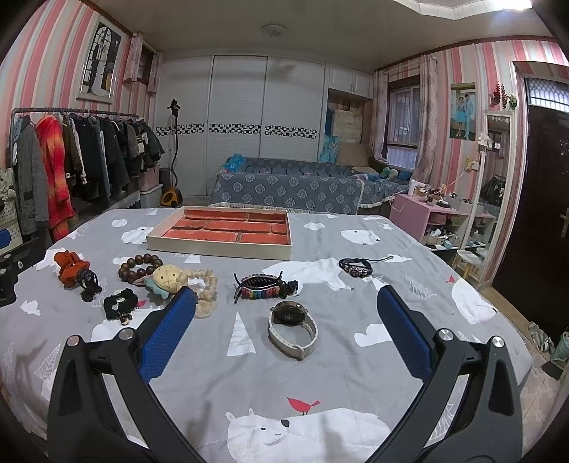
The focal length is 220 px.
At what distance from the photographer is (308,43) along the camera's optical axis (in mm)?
2567

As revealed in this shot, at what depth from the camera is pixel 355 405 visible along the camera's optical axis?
0.16 m

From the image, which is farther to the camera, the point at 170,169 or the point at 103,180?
the point at 170,169

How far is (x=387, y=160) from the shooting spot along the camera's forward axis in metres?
3.45

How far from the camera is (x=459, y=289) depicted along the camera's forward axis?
0.33 metres

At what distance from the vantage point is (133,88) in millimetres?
2201

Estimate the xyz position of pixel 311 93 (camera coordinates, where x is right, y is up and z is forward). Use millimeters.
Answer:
(473, 2304, 3302)

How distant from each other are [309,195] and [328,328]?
164.3 centimetres

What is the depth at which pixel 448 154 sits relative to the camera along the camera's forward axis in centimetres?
195.6

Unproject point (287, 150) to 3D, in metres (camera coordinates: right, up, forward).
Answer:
(0.053, 1.315, 3.644)

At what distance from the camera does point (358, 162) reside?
3.75 metres

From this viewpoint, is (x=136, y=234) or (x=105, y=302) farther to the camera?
(x=136, y=234)

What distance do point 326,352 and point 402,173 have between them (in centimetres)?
314.9

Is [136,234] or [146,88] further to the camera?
[146,88]

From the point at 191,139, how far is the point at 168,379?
3.84 metres

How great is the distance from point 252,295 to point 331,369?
0.547ft

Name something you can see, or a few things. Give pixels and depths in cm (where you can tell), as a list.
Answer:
- watch (292,325): 28.1 cm
- beaded clip (262,285): 33.9 cm
- beige tray (216,249): 44.3 cm
- black bracelet (355,266)
- bedspread (435,306): 30.3 cm

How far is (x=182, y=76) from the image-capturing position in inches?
111.68
